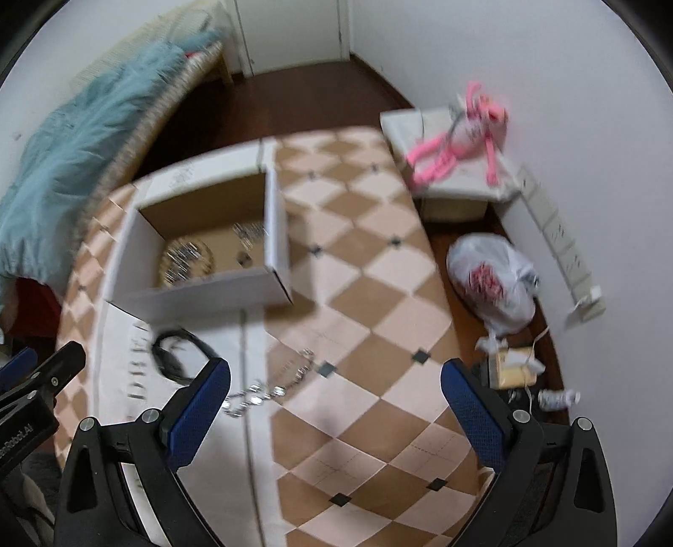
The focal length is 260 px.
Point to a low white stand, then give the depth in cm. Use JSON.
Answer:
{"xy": [455, 185], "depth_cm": 65.0}

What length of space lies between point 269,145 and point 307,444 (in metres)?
0.403

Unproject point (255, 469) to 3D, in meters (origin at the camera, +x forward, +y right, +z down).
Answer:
(0.172, -0.071, 0.169)

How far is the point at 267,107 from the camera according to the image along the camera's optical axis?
4.342ft

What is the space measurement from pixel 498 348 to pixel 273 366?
24.91 inches

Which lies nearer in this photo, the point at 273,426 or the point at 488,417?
the point at 488,417

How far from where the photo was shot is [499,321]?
23.33 inches

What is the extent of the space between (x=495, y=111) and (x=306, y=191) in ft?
2.012

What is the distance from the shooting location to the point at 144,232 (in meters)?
0.248

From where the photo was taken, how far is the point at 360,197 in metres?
0.304

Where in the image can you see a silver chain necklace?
[269, 386]

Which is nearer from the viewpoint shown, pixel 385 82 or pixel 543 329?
pixel 543 329

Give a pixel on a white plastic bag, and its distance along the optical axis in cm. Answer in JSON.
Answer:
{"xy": [493, 283], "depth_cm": 52.3}

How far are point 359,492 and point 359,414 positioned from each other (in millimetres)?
74

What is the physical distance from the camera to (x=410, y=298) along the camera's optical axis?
0.788ft

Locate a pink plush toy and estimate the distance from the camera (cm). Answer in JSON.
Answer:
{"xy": [455, 147], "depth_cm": 67.1}

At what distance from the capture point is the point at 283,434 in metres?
0.188

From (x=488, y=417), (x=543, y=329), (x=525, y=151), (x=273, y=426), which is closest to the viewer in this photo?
(x=488, y=417)

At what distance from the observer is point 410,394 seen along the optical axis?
19.9 centimetres

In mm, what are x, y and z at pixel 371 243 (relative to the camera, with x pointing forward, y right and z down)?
(272, 37, -32)

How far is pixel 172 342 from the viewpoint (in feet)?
0.753
